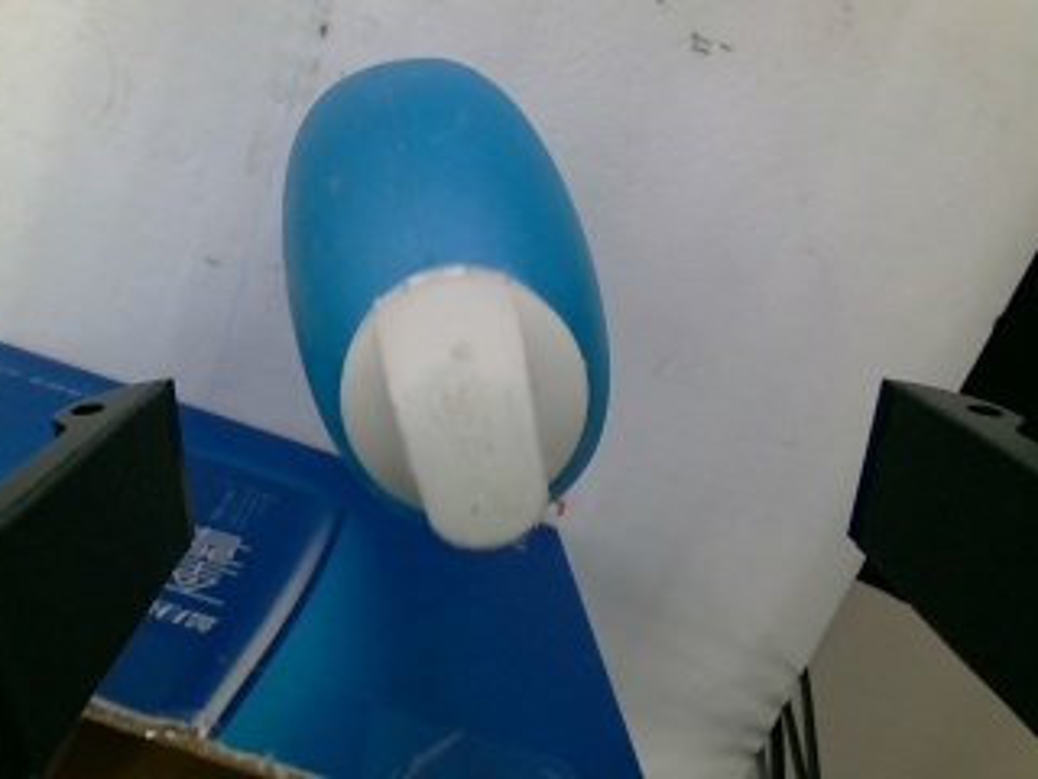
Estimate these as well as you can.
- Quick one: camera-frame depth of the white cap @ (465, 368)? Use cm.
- 8.5 cm
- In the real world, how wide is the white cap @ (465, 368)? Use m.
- 0.032 m
